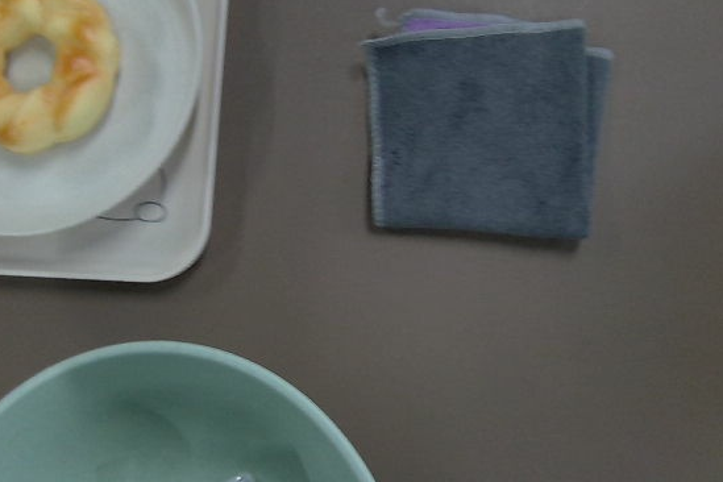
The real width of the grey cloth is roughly 130mm.
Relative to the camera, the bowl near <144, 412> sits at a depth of 195mm.
